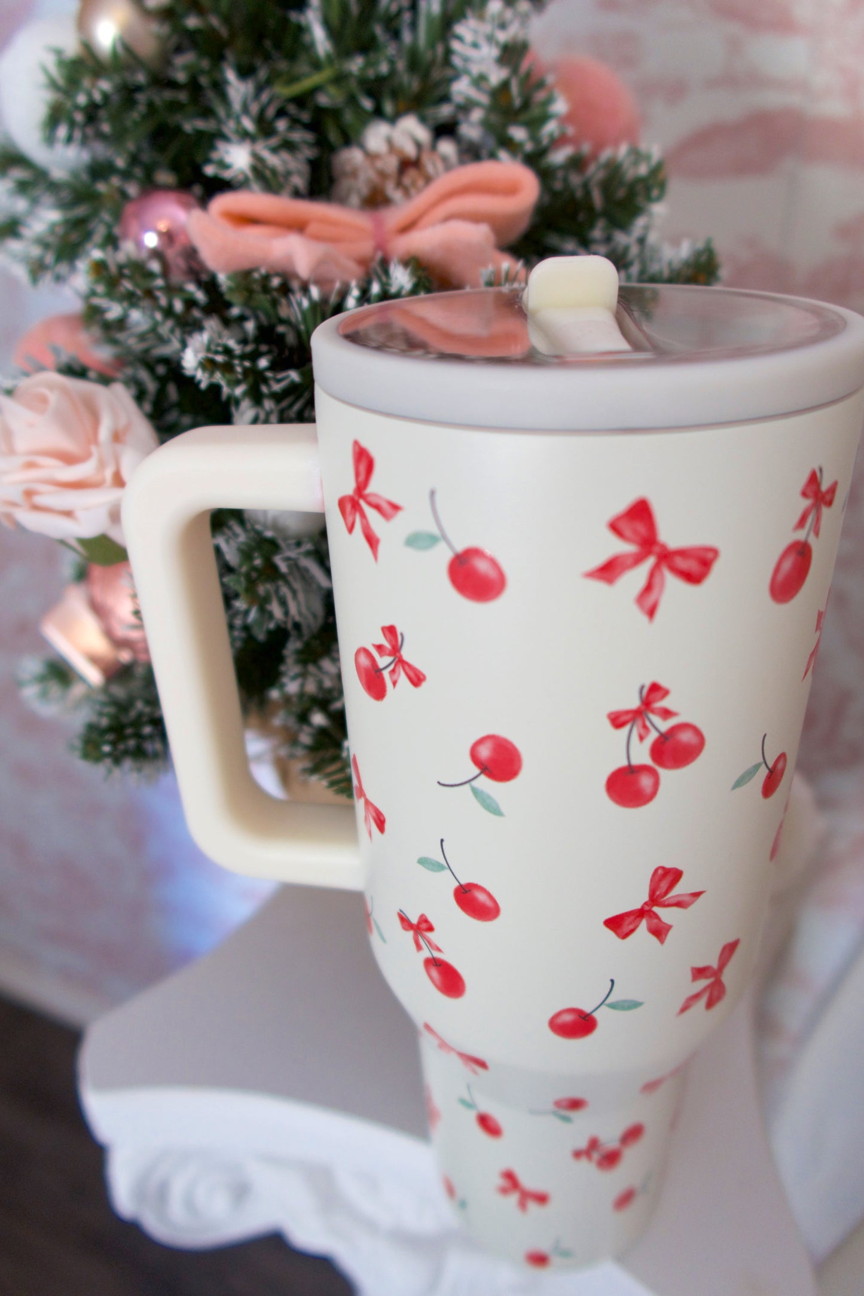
the tumbler handle at pixel (208,657) real-world length (mm)	108
the pinecone at pixel (390,164) size along longest axis (mm)	39
the pink velvet bow at pixel (389,232) depth estimate (mm)	342
the pink velvet bow at pixel (389,232) longest visible dimension (mm)	93
